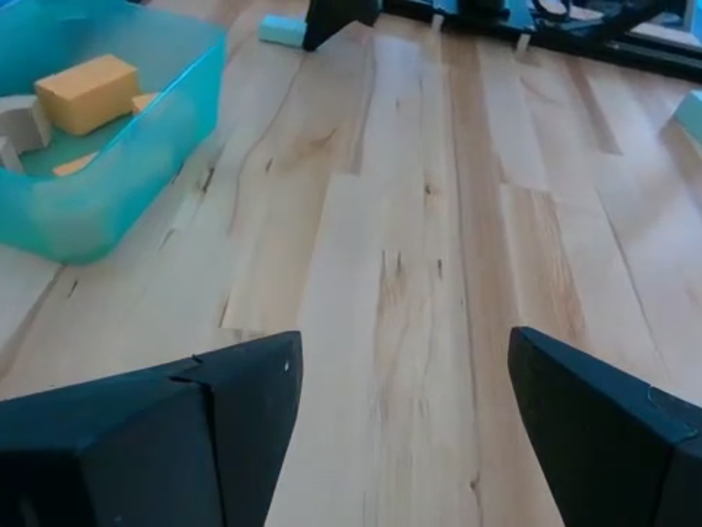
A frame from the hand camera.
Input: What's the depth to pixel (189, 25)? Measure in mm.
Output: ~327 mm
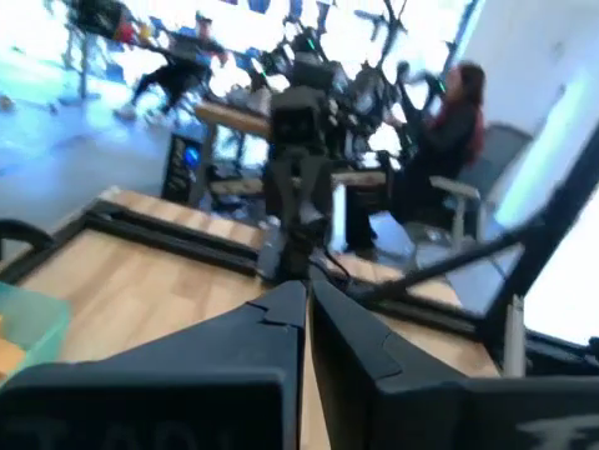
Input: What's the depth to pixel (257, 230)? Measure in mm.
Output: ~849 mm
